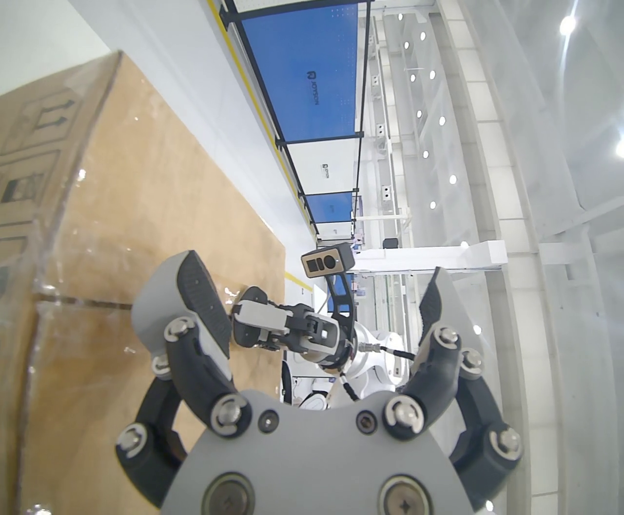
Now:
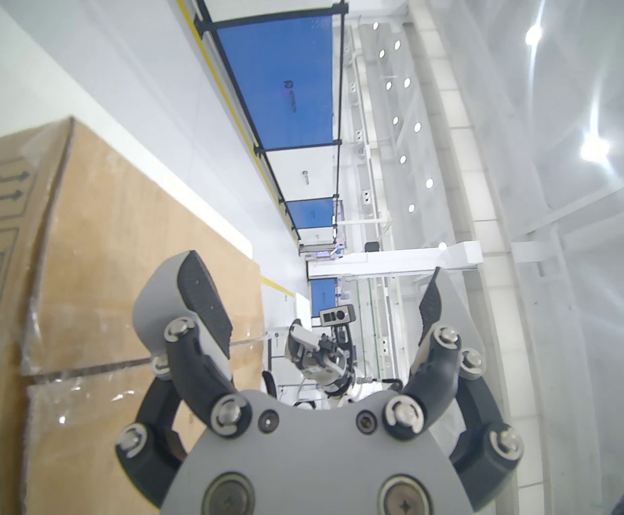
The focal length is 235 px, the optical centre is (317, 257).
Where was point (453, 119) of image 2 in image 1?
[480, 112]
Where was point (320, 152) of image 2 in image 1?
[340, 145]
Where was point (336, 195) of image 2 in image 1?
[356, 189]
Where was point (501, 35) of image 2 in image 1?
[532, 27]
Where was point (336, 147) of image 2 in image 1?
[358, 140]
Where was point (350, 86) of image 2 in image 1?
[373, 79]
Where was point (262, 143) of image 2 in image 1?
[283, 135]
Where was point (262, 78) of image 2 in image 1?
[285, 69]
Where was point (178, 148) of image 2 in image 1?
[202, 138]
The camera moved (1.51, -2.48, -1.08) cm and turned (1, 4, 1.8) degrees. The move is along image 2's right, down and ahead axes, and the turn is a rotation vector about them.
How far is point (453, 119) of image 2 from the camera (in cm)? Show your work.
In image 1: (480, 112)
Lens distortion: too large to triangulate
Depth by eye ≈ 463.4 cm
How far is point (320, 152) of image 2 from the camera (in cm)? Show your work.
In image 1: (340, 145)
Lens distortion: small
Without the rotation = (340, 145) rotated by (-1, -4, -1.8) degrees = (320, 150)
Shift in y = 150 - 152 = -2 px, too small to triangulate
Depth by eye ≈ 316.5 cm
